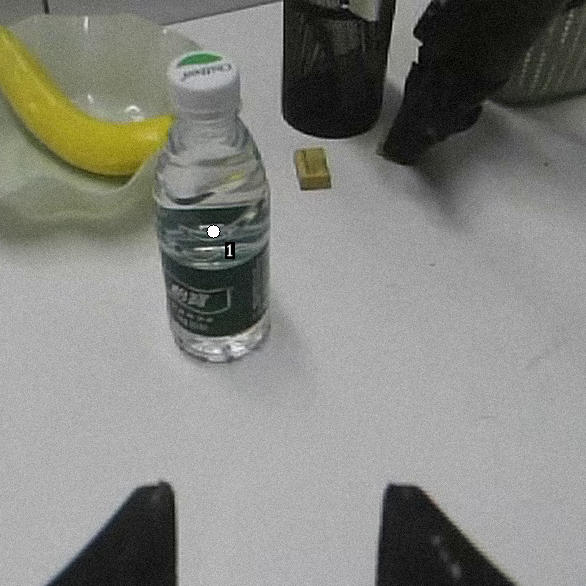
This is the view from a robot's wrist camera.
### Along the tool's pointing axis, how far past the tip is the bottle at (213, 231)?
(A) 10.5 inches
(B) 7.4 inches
(A) 10.5 inches

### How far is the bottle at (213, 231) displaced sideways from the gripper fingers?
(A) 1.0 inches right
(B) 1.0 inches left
(B) 1.0 inches left

